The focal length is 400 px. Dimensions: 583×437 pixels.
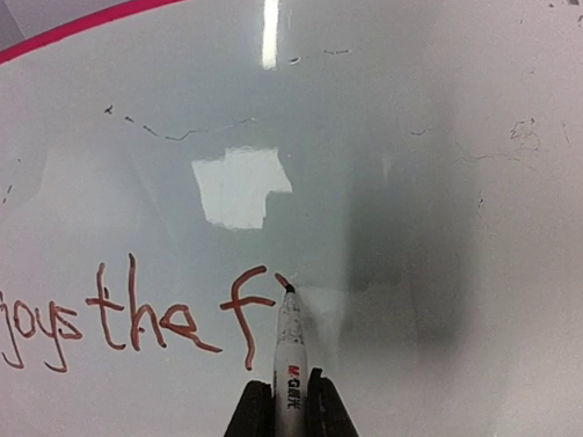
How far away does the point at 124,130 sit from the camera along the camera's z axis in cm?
13.4

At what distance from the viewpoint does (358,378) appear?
0.507ft

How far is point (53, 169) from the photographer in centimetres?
14.5

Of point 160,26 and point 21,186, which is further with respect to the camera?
point 21,186

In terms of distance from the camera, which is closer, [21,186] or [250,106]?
[250,106]

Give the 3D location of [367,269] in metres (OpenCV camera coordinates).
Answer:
(0.027, 0.018, 0.141)

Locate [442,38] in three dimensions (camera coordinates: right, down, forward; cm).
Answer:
(5.0, -5.9, 11.7)

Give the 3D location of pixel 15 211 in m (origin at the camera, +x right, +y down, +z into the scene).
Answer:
(-0.128, -0.002, 0.155)

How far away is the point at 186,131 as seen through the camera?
13.2 centimetres

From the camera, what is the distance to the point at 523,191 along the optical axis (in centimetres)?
12.9

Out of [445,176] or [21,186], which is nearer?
[445,176]

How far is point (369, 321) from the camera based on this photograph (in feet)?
0.48

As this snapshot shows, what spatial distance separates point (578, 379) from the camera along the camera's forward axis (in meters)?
0.15

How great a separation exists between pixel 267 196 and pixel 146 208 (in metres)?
0.04

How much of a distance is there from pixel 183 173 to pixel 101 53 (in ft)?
0.19

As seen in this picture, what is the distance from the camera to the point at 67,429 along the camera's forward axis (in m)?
0.18

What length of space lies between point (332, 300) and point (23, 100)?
0.15m

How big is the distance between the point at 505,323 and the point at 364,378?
0.06m

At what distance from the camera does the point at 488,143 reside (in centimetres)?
12.5

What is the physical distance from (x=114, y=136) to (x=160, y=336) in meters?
0.08

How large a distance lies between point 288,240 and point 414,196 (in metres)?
0.05
